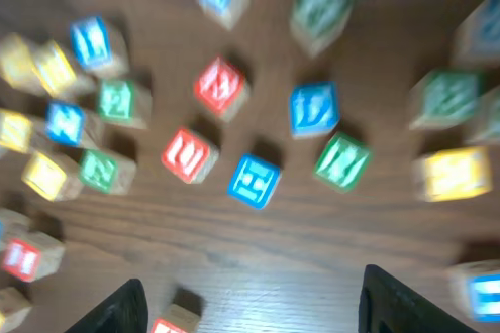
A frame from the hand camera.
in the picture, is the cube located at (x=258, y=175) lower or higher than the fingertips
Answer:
Higher
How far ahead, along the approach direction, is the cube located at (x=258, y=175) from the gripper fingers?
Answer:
15.1 centimetres
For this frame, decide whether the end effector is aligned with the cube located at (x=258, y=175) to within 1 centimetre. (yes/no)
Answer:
No
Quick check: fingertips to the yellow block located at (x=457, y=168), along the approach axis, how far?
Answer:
12.9 centimetres
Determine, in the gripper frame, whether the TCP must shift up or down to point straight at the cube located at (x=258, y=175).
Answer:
Down
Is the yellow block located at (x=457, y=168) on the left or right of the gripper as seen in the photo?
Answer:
Right
